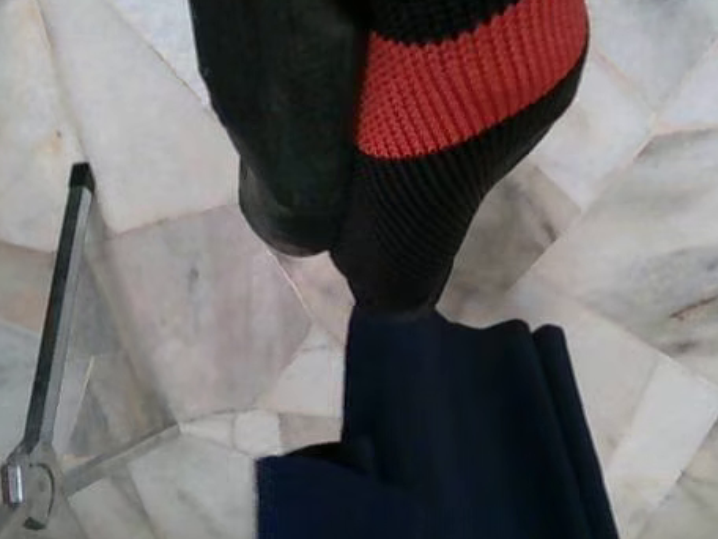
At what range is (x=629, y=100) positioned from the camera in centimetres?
67.7

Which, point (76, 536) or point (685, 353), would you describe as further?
point (76, 536)

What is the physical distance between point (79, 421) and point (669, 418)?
83.6 centimetres

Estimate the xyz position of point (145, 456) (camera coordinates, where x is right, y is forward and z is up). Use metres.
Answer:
(-0.325, 0.946, -0.284)

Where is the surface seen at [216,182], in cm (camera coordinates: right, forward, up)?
(-16.7, 74.2, 10.2)

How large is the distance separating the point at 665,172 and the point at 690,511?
541mm

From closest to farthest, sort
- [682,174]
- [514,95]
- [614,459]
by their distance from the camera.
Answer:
[514,95] < [682,174] < [614,459]

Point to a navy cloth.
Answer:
(452, 517)

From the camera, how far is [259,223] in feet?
0.266

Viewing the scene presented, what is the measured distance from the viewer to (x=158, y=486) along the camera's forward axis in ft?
3.191

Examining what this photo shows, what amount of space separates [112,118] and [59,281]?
19.3cm

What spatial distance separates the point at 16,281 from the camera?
32.40 inches

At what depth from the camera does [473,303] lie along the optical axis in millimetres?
796

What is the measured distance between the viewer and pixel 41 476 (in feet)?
1.841

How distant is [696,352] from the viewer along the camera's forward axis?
823 mm

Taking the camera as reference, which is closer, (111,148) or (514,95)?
(514,95)

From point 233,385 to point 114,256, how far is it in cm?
23.9

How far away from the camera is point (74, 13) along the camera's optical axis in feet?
2.169
